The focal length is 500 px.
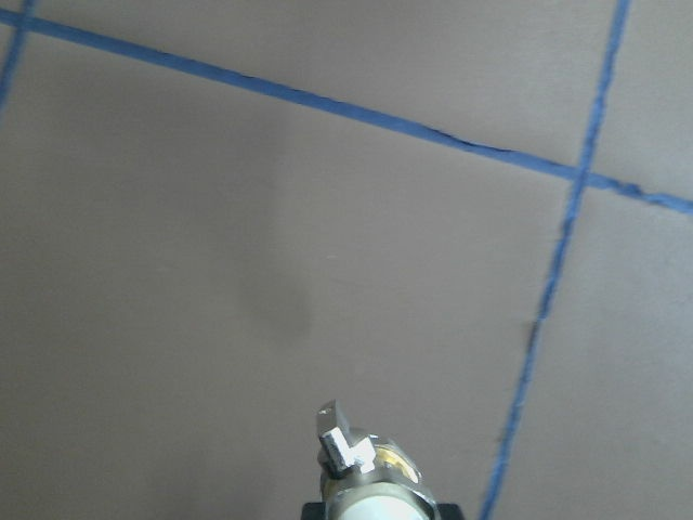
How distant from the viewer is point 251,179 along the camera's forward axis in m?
0.34

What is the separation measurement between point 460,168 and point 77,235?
26.3 centimetres

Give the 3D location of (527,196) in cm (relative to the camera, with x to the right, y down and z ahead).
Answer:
(12.7, -4.7, 35.4)

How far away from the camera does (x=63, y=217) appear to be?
1.091ft

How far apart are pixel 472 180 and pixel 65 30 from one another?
0.965 feet

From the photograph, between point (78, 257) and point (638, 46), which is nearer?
point (78, 257)

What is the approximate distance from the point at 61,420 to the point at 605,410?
37.1 centimetres

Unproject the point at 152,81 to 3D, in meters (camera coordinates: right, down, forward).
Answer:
(-0.131, -0.122, 0.339)

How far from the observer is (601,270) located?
357 mm

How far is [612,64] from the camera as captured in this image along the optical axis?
0.36m

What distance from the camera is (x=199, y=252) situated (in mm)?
338

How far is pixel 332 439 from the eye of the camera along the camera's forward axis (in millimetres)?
201

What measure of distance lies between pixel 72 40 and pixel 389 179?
9.17 inches

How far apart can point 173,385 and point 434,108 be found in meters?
0.26

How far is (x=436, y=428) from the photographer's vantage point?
34.6cm

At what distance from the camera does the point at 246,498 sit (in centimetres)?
33.5

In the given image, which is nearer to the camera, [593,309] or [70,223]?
[70,223]

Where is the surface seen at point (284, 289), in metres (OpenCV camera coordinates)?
(-0.043, 0.018, 0.341)

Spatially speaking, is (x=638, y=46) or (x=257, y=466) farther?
(x=638, y=46)

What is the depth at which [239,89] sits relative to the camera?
0.34 m

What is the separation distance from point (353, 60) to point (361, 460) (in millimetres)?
266
